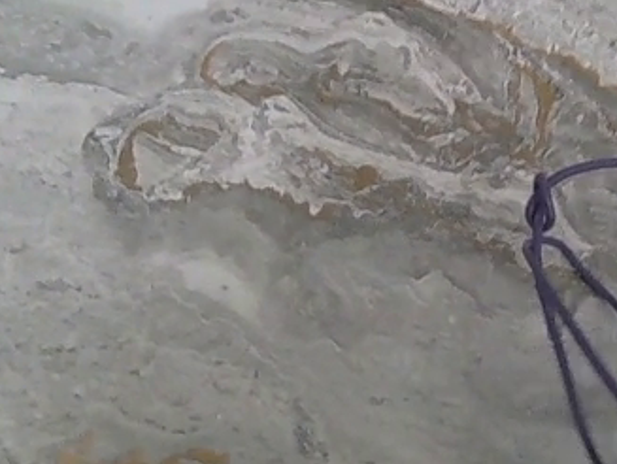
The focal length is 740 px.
1. Find the real distance, not the image one, between point column 500, row 93 and point column 187, row 406.
roughly 9.5 cm
2. From the camera's point of view, is point column 121, row 0 more than 20 cm away?
no
3. Which is at less depth: point column 189, row 59 or point column 187, row 406?
point column 187, row 406
4. Depth comparison between point column 199, row 348 and point column 500, row 93: which is farther?
point column 500, row 93
5. Camera distance of point column 365, row 246?
roughly 14.9 cm
